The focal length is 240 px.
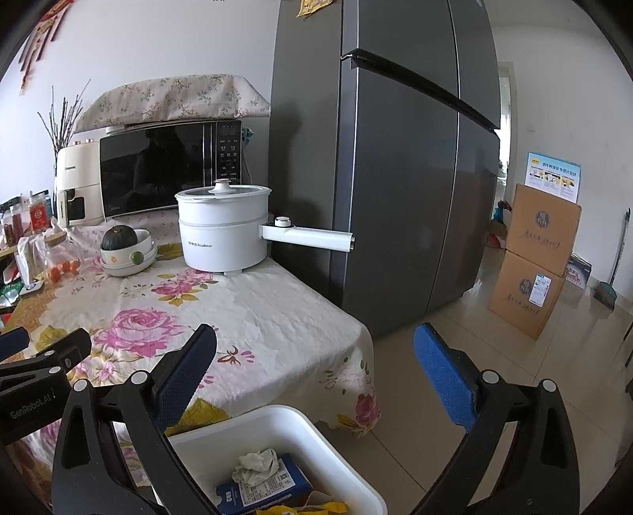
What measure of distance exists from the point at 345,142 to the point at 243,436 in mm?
594

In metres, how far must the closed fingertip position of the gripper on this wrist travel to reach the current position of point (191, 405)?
0.218

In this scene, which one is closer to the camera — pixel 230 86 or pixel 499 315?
pixel 230 86

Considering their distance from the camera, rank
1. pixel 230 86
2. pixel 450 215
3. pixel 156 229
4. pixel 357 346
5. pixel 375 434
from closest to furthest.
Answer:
pixel 357 346 < pixel 375 434 < pixel 230 86 < pixel 156 229 < pixel 450 215

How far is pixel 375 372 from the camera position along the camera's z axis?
0.656 meters

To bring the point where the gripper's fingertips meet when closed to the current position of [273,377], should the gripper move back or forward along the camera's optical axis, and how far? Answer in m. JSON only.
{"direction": "forward", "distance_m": 0.151}

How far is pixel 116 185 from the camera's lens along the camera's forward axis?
0.512 m

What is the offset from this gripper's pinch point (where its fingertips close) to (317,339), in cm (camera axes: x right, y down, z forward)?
(0.0, 8.6, 22.6)

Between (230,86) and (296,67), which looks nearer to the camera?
(230,86)

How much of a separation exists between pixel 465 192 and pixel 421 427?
782 millimetres

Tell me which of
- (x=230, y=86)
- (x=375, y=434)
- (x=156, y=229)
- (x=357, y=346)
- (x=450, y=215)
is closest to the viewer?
(x=357, y=346)

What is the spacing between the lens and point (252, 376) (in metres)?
0.277

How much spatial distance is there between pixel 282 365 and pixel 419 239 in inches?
22.17

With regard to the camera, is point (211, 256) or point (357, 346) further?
point (211, 256)

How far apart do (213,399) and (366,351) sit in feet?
0.800

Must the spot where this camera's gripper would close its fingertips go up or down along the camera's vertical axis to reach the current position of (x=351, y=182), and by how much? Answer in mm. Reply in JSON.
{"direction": "up", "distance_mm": 204}

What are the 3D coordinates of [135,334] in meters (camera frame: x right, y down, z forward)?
(-0.302, 0.126, 0.311)

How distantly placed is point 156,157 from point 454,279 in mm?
1173

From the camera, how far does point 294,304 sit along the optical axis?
44.4 centimetres

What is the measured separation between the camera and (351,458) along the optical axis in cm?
40.5

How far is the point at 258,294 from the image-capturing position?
47.2cm

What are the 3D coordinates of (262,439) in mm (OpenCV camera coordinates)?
(-83, 275, 291)

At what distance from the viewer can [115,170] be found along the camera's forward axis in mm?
495

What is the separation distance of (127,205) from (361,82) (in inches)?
27.98

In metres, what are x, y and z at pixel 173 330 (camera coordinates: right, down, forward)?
(-0.236, 0.118, 0.339)

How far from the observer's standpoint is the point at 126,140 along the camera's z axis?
1.571 feet

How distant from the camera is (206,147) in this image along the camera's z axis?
608mm
